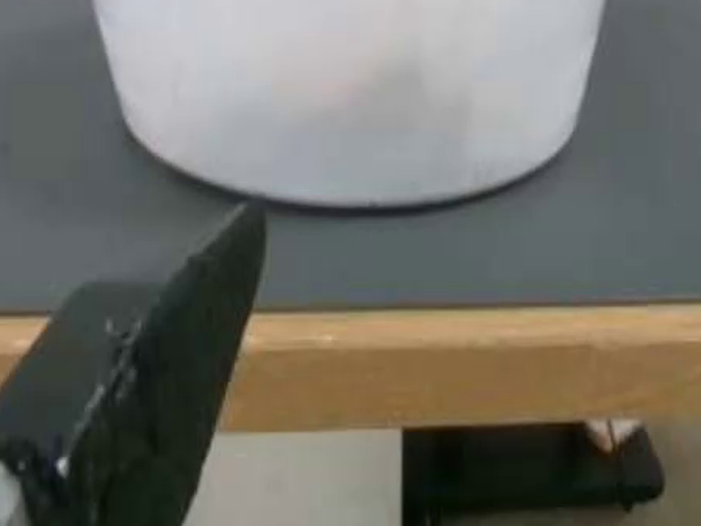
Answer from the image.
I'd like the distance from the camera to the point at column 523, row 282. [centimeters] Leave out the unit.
24.7
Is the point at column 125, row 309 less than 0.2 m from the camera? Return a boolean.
True
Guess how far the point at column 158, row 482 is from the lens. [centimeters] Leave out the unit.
10.1
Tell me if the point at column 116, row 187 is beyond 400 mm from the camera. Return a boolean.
False
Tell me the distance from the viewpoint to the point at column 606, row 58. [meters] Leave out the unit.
0.409
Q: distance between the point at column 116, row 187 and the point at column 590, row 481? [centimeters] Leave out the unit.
112.3
